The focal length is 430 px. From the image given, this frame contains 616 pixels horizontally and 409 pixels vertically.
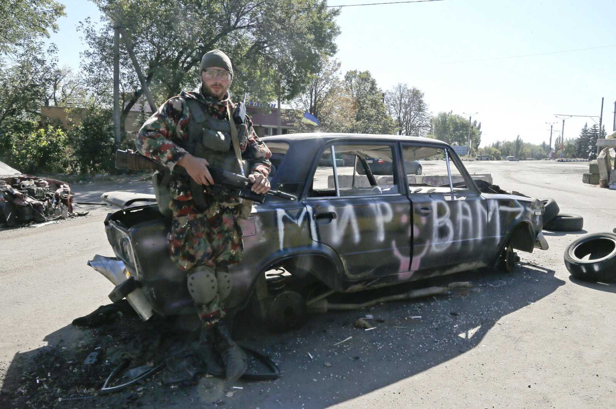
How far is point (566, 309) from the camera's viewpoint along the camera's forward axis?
3.87m

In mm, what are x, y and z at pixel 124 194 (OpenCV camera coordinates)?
(-1510, -84, 3535)

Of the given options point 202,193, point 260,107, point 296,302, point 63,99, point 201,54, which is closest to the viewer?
point 202,193

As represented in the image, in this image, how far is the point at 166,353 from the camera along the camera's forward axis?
287 cm

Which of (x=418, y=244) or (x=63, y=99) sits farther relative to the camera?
(x=63, y=99)

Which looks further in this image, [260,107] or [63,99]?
[63,99]

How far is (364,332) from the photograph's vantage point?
3369 mm

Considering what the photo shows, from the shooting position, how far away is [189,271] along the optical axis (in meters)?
2.63

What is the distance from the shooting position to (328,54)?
25219 mm

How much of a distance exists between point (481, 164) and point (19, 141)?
45.7 meters

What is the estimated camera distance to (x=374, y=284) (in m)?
3.59

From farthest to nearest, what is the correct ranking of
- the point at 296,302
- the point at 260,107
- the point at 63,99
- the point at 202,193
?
the point at 63,99
the point at 260,107
the point at 296,302
the point at 202,193

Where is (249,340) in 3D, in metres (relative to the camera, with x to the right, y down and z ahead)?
(-0.43, 1.01, 3.20)

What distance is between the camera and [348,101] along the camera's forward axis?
4512 centimetres

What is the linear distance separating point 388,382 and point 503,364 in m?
0.84

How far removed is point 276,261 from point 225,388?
860mm

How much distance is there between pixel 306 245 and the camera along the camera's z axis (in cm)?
308

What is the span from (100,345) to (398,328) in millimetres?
2231

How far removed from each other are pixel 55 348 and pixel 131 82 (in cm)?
2092

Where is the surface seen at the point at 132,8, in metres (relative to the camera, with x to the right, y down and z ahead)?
(-7.54, -8.41, 18.47)

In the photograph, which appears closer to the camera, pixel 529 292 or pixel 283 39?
pixel 529 292

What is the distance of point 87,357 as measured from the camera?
2830 millimetres

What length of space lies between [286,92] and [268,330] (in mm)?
21915
